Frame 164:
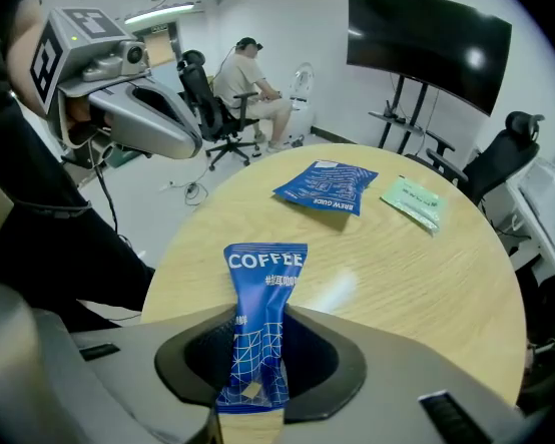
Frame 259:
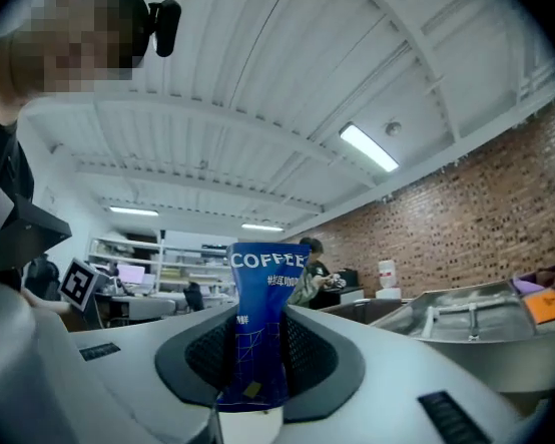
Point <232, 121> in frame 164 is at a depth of 1.52 metres.
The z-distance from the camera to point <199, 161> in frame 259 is 2.64 metres.
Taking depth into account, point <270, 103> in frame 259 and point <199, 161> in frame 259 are 1.76 metres apart.
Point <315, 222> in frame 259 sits 4.95 metres from the camera.
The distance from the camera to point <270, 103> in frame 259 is 1.76 metres.
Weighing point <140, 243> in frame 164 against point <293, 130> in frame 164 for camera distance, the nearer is point <140, 243> in frame 164.
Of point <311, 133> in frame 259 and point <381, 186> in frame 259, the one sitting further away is point <381, 186> in frame 259.
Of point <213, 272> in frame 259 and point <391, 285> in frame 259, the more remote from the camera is point <213, 272> in frame 259.
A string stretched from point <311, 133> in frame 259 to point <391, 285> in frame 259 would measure 3.15 metres.
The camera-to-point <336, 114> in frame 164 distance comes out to 1.96 metres.
